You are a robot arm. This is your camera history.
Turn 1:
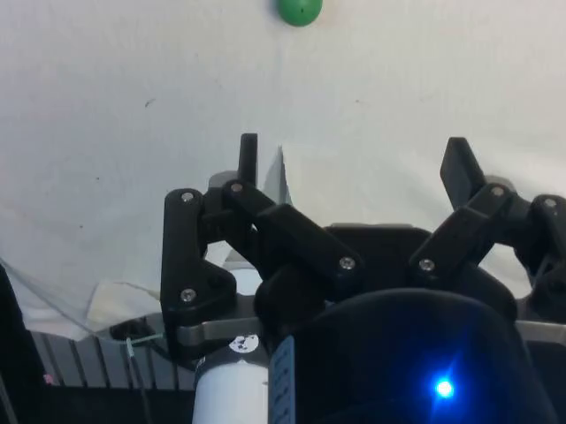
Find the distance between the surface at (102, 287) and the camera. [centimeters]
78.0
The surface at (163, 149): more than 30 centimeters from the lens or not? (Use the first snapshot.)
yes
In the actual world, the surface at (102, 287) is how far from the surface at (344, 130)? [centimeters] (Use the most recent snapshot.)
42.1
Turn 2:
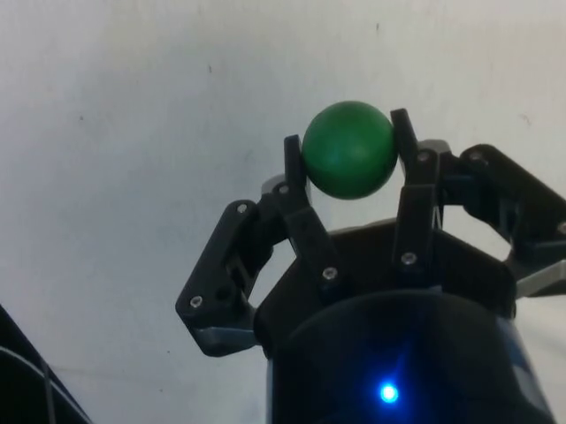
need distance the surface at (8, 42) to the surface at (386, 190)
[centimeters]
32.4
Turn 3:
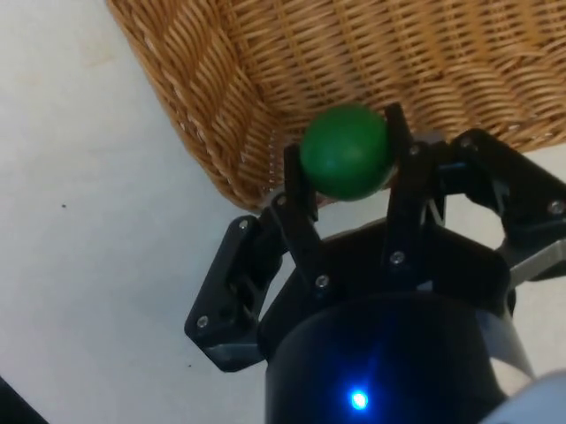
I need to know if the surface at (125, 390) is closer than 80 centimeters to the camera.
yes
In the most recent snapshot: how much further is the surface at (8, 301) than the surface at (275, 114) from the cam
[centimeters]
11.8
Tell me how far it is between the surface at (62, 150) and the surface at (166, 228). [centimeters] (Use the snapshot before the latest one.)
11.5
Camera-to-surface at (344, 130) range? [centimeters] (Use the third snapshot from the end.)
60.9
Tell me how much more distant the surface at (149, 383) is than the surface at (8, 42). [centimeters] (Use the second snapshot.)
30.1
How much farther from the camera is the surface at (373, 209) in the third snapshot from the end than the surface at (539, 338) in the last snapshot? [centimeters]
25.7
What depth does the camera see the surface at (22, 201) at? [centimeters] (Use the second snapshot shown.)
49.3
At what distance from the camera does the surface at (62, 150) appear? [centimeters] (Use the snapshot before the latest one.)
45.6
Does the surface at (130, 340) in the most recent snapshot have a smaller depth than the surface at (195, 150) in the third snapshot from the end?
yes
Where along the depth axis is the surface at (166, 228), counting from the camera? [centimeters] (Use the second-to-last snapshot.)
51.6
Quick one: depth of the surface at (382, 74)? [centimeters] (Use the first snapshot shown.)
56.4
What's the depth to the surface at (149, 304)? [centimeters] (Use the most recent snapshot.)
43.2
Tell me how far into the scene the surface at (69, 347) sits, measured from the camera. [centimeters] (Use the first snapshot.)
88.9
